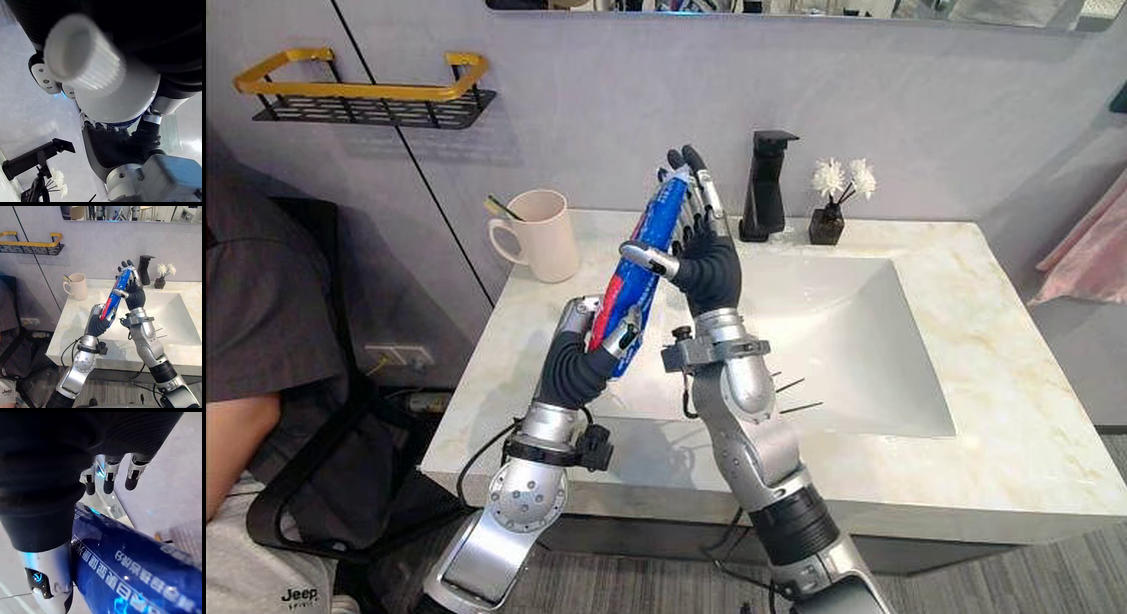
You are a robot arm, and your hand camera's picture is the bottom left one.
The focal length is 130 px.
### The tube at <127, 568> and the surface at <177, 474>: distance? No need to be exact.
Roughly 42 cm in a straight line.

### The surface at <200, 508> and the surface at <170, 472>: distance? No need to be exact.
Roughly 15 cm in a straight line.

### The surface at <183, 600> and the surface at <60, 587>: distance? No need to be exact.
Roughly 6 cm in a straight line.

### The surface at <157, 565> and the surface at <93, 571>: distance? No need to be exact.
Roughly 4 cm in a straight line.

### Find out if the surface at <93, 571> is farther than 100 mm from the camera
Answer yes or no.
No.

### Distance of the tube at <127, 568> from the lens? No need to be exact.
It's about 7 cm away.

